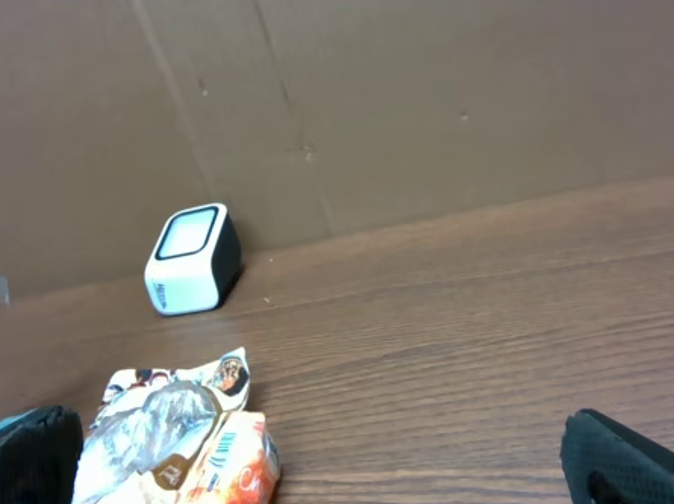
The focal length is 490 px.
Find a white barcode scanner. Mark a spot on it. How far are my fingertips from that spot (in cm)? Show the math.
Where the fingertips would meet: at (329, 432), depth ≈ 9.5 cm
White barcode scanner: at (194, 262), depth ≈ 55.8 cm
Ahead = object depth − fingertip depth = 55.8 − 9.5 = 46.3 cm
Right of the fingertips ≈ -15.4 cm
Down from the fingertips ≈ -2.3 cm
Straight-line distance = √(ahead² + right² + down²) = √(46.3² + (-15.4)² + (-2.3)²) = 48.8 cm
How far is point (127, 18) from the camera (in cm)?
58.1
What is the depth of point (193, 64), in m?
0.59
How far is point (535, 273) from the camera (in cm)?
45.4
